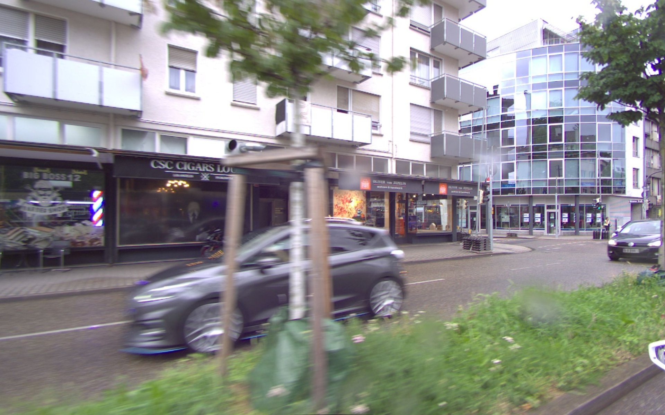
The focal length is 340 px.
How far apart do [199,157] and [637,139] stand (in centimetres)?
4312

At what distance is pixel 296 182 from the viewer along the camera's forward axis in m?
2.35

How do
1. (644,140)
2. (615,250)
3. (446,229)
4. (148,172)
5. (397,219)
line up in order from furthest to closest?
(644,140), (446,229), (397,219), (615,250), (148,172)

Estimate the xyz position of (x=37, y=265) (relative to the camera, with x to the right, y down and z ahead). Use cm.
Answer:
(-849, 153, 975)

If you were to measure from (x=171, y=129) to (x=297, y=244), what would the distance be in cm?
1103

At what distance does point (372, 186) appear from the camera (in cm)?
1338

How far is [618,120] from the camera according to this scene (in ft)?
19.7

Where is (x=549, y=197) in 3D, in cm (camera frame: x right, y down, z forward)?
(1968, -110, 3123)

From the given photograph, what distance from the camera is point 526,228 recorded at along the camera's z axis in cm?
3176

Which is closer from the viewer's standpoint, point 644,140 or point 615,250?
point 615,250

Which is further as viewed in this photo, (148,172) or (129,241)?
(129,241)

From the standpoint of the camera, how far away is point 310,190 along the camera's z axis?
6.71 feet

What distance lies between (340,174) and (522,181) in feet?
82.6

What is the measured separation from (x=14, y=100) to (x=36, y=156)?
1.52 metres

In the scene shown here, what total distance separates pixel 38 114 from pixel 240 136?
5805mm

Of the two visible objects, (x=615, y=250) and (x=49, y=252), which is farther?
(x=615, y=250)

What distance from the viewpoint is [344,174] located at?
501 inches

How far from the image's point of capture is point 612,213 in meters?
31.8

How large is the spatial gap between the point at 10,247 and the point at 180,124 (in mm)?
5748

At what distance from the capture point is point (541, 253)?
14126mm

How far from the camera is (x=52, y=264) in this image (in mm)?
9898

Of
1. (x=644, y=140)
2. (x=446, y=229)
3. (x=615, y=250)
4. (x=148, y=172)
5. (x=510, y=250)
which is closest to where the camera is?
(x=148, y=172)

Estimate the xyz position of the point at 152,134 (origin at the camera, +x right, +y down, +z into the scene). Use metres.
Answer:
(-6.03, -2.40, 11.29)
